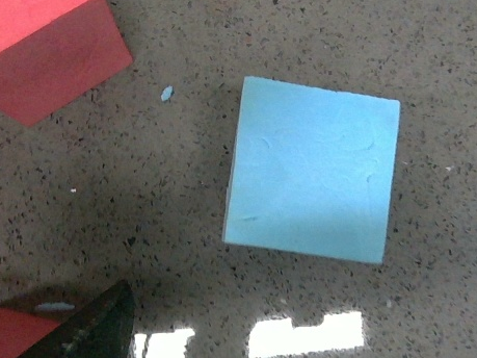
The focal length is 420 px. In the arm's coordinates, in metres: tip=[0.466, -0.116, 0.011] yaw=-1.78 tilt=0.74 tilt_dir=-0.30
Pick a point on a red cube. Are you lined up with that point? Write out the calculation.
Red cube: at (27, 36)
Spot straight below the gripper: (264, 305)
Offset right in the image: about -0.090 m
Offset up in the image: about 0.085 m
Image right, in the arm's axes = (cos(yaw), sin(yaw)) = (cos(-1.78), sin(-1.78)) = (-0.208, -0.978)
Image up, in the arm's axes = (-sin(yaw), cos(yaw)) = (0.978, -0.208)
Move = offset right * image right + offset up * image up = -0.090 * (-0.208, -0.978) + 0.085 * (0.978, -0.208) = (0.102, 0.070) m
Target = tip + move = (0.466, -0.116) + (0.102, 0.070) = (0.568, -0.046) m
Distance to move = sqrt(0.102^2 + 0.070^2) = 0.124 m
Lined up (within 0.02 m)? 0.124 >= 0.02, so no
